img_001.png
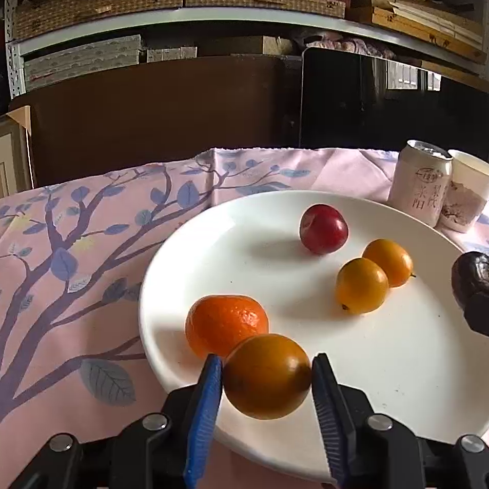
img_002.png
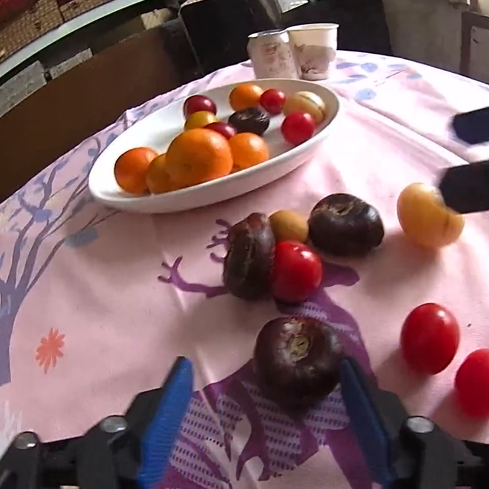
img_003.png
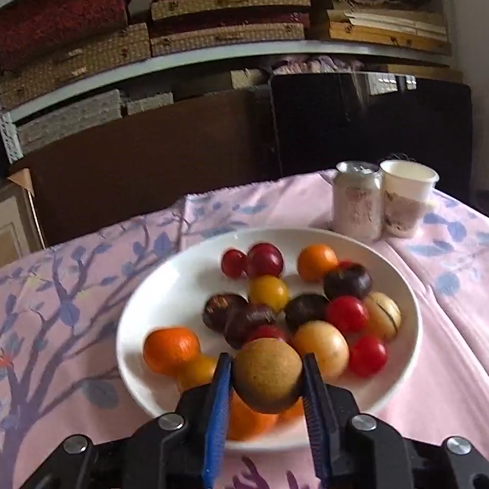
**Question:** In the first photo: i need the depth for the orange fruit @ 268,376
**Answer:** roughly 10.8 cm

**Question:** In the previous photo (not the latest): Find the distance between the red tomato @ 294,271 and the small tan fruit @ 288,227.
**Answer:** roughly 3.1 cm

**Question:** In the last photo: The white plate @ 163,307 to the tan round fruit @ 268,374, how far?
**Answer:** roughly 21.1 cm

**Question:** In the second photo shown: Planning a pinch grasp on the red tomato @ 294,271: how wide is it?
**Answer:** roughly 2.6 cm

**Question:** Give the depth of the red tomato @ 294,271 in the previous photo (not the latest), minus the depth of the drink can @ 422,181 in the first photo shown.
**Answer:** -13.4 cm

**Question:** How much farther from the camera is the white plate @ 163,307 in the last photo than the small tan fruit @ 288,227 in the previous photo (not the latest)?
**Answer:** 12.5 cm

